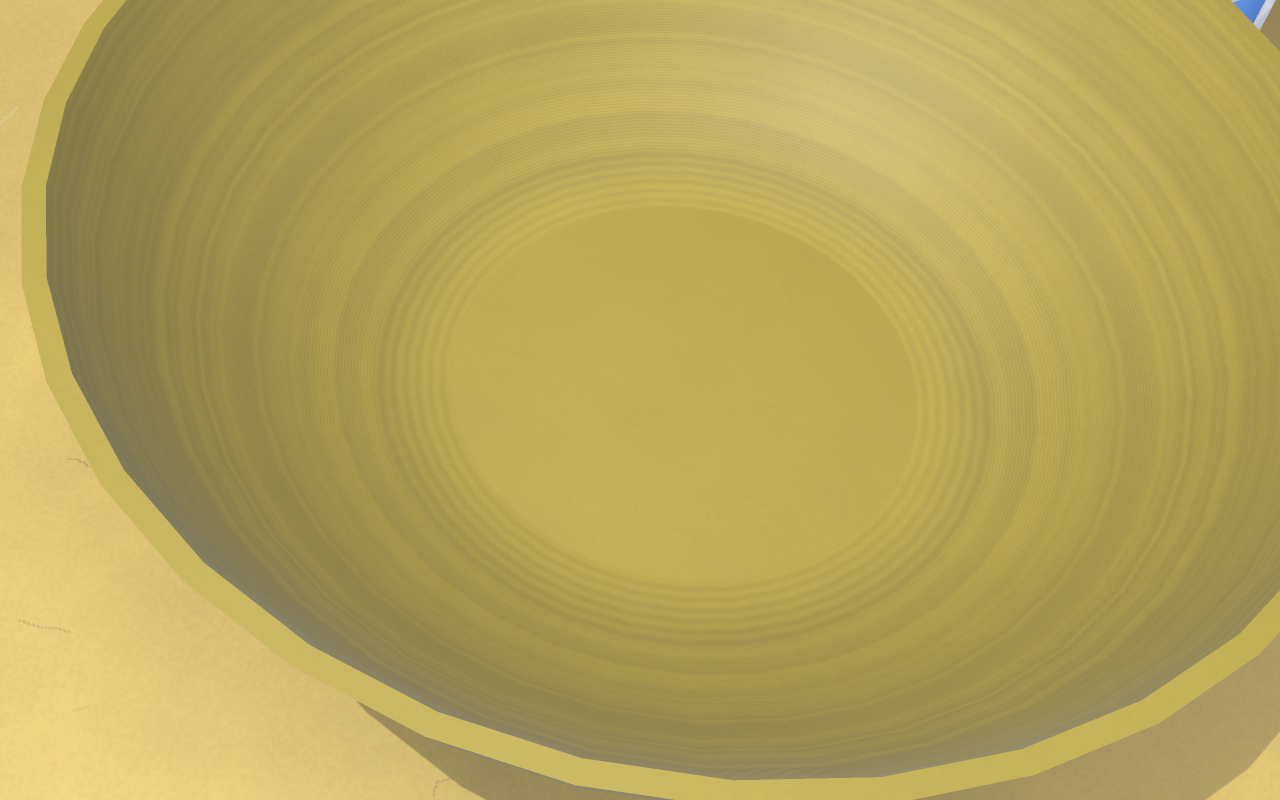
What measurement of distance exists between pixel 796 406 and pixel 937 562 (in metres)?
0.036

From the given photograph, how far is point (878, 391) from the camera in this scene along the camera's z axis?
0.823 ft

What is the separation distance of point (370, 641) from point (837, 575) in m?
0.076

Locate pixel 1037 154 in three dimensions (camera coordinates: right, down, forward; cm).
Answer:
(7.0, -4.3, 26.2)

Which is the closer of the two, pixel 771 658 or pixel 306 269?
pixel 771 658

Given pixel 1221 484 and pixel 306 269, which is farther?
pixel 306 269

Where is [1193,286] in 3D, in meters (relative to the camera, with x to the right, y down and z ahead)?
(0.088, -0.018, 0.236)

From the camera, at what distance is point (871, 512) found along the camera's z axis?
0.236 metres

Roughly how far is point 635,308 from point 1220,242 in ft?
0.312

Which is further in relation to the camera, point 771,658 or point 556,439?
point 556,439

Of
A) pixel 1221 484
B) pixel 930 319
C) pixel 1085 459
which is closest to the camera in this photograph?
pixel 1221 484

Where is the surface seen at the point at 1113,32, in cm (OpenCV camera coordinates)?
(8.0, -6.2, 25.3)

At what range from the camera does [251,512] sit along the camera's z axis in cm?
19.9

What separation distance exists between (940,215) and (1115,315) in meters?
0.039

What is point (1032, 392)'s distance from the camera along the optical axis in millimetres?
246

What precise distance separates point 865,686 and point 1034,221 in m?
0.097

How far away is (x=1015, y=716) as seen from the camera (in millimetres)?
183

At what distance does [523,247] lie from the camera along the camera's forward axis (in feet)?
0.863

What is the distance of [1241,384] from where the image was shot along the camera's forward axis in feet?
0.723

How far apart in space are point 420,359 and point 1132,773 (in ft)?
0.417

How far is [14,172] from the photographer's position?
268mm

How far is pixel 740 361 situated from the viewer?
0.252m

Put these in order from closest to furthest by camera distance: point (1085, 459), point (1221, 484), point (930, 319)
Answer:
point (1221, 484)
point (1085, 459)
point (930, 319)
